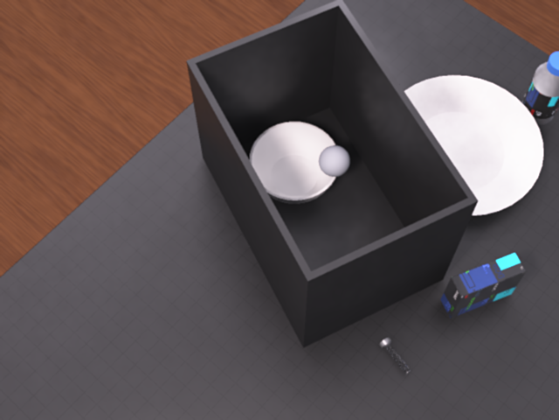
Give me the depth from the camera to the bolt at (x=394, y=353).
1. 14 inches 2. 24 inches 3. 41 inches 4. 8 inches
3
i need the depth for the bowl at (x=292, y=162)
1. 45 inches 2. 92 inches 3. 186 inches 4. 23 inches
1
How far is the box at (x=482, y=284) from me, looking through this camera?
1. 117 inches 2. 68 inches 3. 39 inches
3
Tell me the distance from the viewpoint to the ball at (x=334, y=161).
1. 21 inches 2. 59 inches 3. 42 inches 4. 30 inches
3
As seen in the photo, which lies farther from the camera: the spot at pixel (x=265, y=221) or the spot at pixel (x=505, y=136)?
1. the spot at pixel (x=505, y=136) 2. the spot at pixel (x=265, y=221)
1
